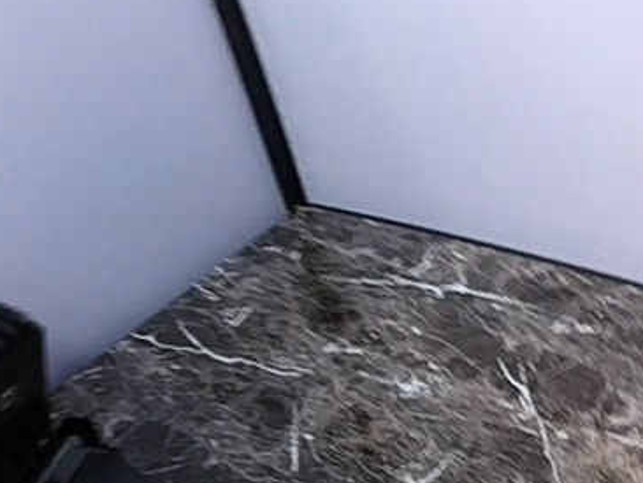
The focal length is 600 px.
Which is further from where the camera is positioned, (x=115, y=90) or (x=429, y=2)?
(x=115, y=90)

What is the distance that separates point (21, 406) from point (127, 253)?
0.707m

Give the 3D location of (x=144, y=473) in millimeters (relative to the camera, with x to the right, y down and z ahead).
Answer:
(-177, 235, 561)

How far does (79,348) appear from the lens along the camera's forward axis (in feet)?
2.583

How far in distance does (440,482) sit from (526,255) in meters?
0.338

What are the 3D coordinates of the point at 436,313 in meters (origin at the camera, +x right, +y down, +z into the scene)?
(0.130, 0.079, 0.667)

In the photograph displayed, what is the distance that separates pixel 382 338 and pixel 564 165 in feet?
0.936

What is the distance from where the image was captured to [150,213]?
844 millimetres

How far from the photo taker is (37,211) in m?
0.715

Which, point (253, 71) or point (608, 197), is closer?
point (608, 197)

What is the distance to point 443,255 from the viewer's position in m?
0.763

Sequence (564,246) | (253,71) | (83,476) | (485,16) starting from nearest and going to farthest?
(83,476), (485,16), (564,246), (253,71)

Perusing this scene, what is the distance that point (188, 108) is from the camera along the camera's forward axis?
0.865 m

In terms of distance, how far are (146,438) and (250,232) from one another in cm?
45.3

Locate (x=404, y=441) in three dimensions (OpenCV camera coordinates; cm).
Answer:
(7.9, 18.0, 52.5)

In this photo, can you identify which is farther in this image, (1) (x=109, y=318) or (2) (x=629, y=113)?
(1) (x=109, y=318)

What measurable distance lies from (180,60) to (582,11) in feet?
1.818

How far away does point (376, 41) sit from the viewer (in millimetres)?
740

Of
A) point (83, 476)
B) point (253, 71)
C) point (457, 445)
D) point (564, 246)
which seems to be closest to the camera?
point (83, 476)

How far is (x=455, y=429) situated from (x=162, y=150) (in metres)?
0.563

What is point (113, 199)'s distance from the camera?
0.796 m

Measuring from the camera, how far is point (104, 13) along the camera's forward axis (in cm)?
73.6

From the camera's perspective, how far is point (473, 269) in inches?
28.34
